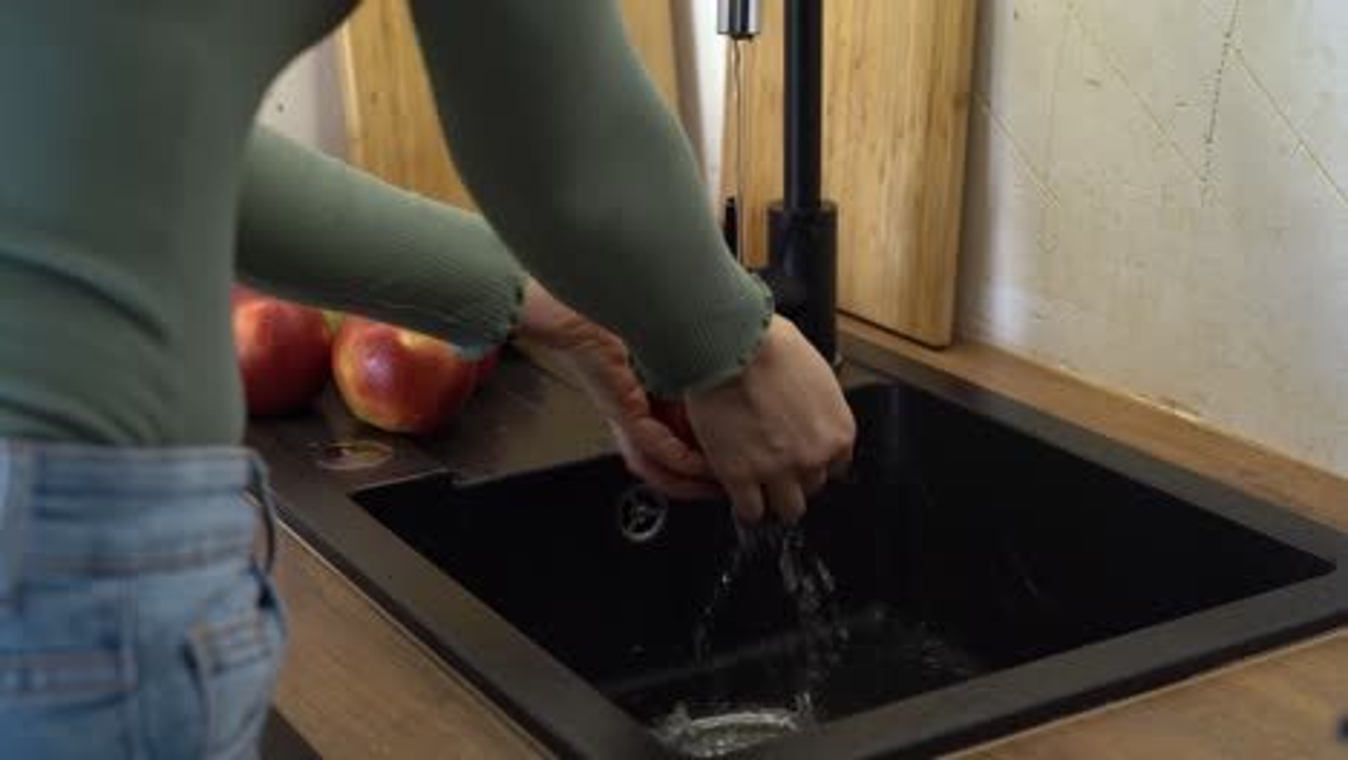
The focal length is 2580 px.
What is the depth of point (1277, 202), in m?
1.357
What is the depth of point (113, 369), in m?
0.838
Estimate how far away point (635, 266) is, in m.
0.980
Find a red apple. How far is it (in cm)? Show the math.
Location: (398, 375)
Opposite edges: (332, 349), (465, 401)
Apparent size = sqrt((465 - 332)**2 + (401 - 349)**2) = 143 px
Actual size ~ 7.8 cm
Distance from the camera = focal length * actual size / apparent size = 2580 * 7.8 / 143 = 140.7 cm
